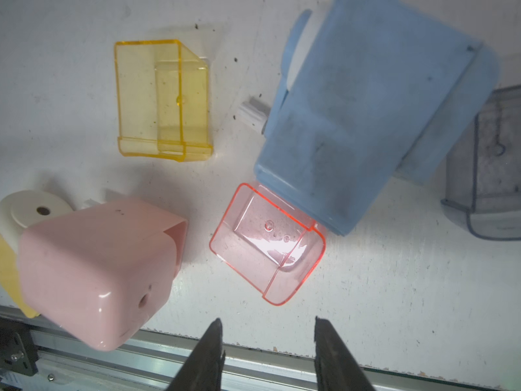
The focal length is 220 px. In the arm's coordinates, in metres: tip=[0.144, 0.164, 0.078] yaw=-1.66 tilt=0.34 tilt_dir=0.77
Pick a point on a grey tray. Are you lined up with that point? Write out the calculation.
Grey tray: at (504, 162)
Where the gripper would land: (284, 251)
Gap right in the image: about 0.115 m
Gap up in the image: about 0.064 m
Image right, in the arm's axes = (cos(yaw), sin(yaw)) = (cos(-1.66), sin(-1.66)) = (-0.089, -0.996)
Image up, in the arm's axes = (-sin(yaw), cos(yaw)) = (0.996, -0.089)
Move = gap right * image right + gap up * image up = 0.115 * (-0.089, -0.996) + 0.064 * (0.996, -0.089) = (0.054, -0.120) m
New position = tip + move = (0.144, 0.164) + (0.054, -0.120) = (0.198, 0.044) m
Distance to move = sqrt(0.054^2 + (-0.120)^2) = 0.132 m
Lined up (within 0.02 m)? 0.132 >= 0.02, so no
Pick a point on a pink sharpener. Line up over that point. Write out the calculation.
Pink sharpener: at (99, 270)
Where the gripper would land: (284, 251)
Gap right in the image: about -0.087 m
Gap up in the image: about 0.012 m (measured parallel to the ground, though from here the point appears below the landing spot)
Image right, in the arm's axes = (cos(yaw), sin(yaw)) = (cos(-1.66), sin(-1.66)) = (-0.089, -0.996)
Image up, in the arm's axes = (-sin(yaw), cos(yaw)) = (0.996, -0.089)
Move = gap right * image right + gap up * image up = -0.087 * (-0.089, -0.996) + 0.012 * (0.996, -0.089) = (0.020, 0.086) m
New position = tip + move = (0.144, 0.164) + (0.020, 0.086) = (0.164, 0.250) m
Distance to move = sqrt(0.020^2 + 0.086^2) = 0.088 m
Lined up before moving (within 0.02 m)? 0.088 >= 0.02, so no
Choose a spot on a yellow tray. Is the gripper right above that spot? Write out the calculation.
Yellow tray: at (162, 98)
Where the gripper would land: (284, 251)
Gap right in the image: about -0.089 m
Gap up in the image: about 0.101 m
Image right, in the arm's axes = (cos(yaw), sin(yaw)) = (cos(-1.66), sin(-1.66)) = (-0.089, -0.996)
Image up, in the arm's axes = (-sin(yaw), cos(yaw)) = (0.996, -0.089)
Move = gap right * image right + gap up * image up = -0.089 * (-0.089, -0.996) + 0.101 * (0.996, -0.089) = (0.109, 0.080) m
New position = tip + move = (0.144, 0.164) + (0.109, 0.080) = (0.253, 0.244) m
Distance to move = sqrt(0.109^2 + 0.080^2) = 0.135 m
Lined up (within 0.02 m)? 0.135 >= 0.02, so no
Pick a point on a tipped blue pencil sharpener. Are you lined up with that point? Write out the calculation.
Tipped blue pencil sharpener: at (369, 118)
Where the gripper would land: (284, 251)
Gap right in the image: about 0.036 m
Gap up in the image: about 0.082 m
Image right, in the arm's axes = (cos(yaw), sin(yaw)) = (cos(-1.66), sin(-1.66)) = (-0.089, -0.996)
Image up, in the arm's axes = (-sin(yaw), cos(yaw)) = (0.996, -0.089)
Move = gap right * image right + gap up * image up = 0.036 * (-0.089, -0.996) + 0.082 * (0.996, -0.089) = (0.078, -0.043) m
New position = tip + move = (0.144, 0.164) + (0.078, -0.043) = (0.222, 0.121) m
Distance to move = sqrt(0.078^2 + (-0.043)^2) = 0.089 m
Lined up (within 0.02 m)? 0.089 >= 0.02, so no
